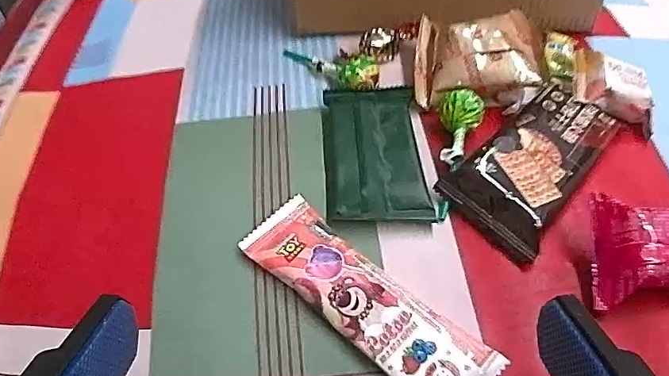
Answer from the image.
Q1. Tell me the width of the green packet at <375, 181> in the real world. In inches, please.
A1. 2.0

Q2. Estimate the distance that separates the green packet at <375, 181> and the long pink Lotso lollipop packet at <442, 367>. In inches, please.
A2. 4.0

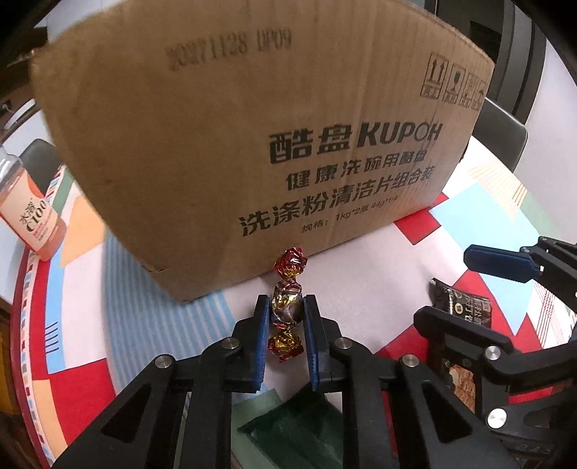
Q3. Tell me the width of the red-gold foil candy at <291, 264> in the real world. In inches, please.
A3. 0.7

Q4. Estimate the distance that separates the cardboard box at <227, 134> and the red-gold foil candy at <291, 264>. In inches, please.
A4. 3.3

